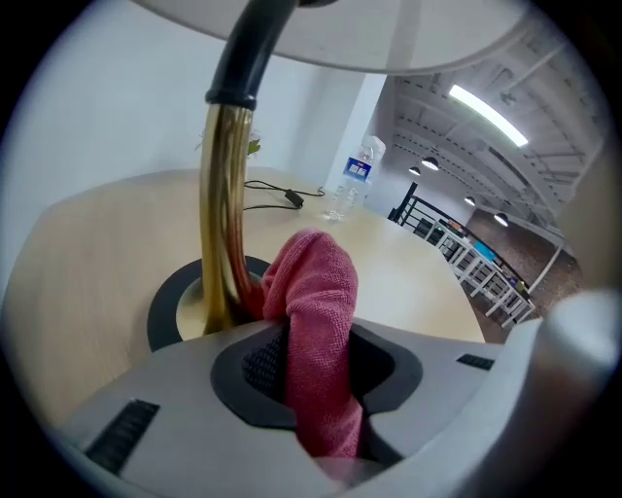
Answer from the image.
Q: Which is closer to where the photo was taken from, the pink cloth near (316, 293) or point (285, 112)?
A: The pink cloth near (316, 293)
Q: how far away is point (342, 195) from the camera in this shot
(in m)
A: Approx. 0.367 meters
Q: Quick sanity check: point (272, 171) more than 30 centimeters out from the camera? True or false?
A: True
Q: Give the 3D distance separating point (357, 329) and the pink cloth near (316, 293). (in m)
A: Approx. 0.035 meters
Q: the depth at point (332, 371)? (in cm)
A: Approx. 7.1 centimeters
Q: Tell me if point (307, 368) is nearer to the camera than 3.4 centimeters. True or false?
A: False
